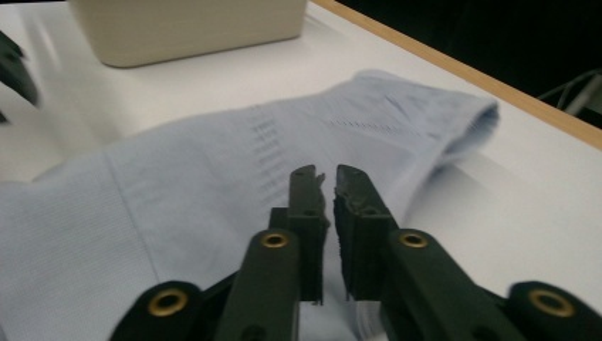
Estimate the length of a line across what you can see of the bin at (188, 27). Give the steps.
Physical size ≈ 23.8 cm
Edges: (84, 34), (300, 34)
Size in the image = 300 - 84 = 216 px
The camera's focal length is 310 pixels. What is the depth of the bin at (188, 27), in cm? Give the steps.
Depth = focal length × physical size / size in the image = 310 × 23.8 / 216 = 34.2 cm
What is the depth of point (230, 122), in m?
0.226
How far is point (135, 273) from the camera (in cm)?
15.7
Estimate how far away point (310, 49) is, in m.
0.390
